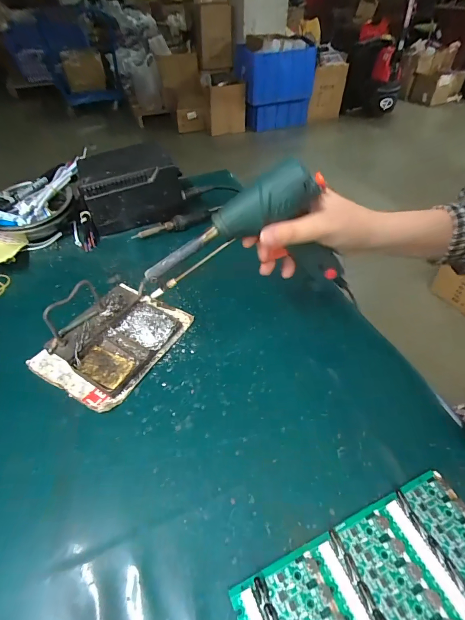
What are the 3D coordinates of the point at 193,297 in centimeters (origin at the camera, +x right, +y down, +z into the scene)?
(-5.0, -1.7, 42.5)

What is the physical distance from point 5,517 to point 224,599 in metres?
0.18

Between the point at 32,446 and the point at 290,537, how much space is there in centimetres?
23.4

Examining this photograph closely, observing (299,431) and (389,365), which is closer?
(299,431)

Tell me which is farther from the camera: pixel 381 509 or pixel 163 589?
pixel 381 509

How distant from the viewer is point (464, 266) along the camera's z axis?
353 mm

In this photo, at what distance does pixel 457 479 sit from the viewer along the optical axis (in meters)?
0.27

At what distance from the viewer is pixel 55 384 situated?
0.34 metres

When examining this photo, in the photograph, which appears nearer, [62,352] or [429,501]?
[429,501]

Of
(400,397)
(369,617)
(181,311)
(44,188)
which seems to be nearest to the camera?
(369,617)

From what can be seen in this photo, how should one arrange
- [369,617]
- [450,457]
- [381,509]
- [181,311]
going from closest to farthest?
[369,617], [381,509], [450,457], [181,311]

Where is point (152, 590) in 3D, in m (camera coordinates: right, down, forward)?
(-0.056, 0.197, 0.230)

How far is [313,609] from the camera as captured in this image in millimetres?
219

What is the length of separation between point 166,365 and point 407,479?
0.812 feet

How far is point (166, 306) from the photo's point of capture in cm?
41.1

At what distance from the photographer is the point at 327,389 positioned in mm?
333

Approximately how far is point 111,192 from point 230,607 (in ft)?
1.58

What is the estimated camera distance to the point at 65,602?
229 millimetres

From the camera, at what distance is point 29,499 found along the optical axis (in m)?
0.27

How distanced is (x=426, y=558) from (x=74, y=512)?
0.27 meters

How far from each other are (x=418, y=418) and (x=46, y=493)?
0.34 m

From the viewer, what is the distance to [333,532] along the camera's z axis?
245 millimetres

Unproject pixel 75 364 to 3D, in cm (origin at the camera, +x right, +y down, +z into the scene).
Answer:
(-16.2, 5.7, 33.8)
